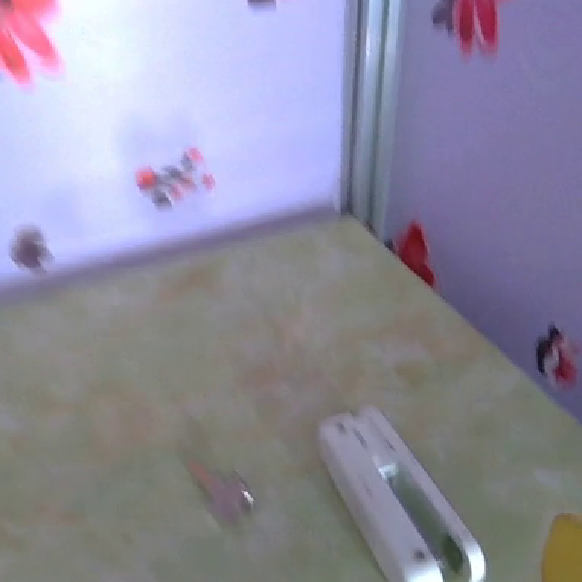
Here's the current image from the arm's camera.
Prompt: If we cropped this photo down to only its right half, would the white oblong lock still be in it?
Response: yes

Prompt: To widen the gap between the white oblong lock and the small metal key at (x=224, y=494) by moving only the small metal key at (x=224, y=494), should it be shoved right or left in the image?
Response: left

